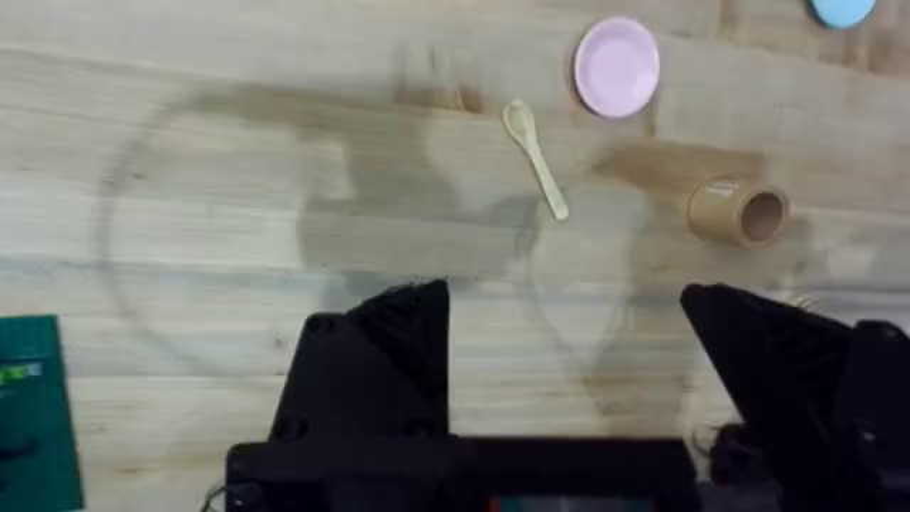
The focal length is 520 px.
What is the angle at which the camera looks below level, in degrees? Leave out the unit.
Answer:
70
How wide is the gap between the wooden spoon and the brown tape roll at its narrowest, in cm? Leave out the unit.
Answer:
12
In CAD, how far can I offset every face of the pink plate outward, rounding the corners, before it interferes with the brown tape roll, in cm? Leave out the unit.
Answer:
10
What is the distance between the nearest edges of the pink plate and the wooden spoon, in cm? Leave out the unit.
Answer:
4
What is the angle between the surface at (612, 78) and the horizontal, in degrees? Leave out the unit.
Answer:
3
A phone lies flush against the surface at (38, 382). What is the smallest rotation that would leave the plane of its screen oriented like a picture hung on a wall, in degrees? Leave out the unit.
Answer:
87
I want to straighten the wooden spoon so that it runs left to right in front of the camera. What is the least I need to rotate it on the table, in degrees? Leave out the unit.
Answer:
58
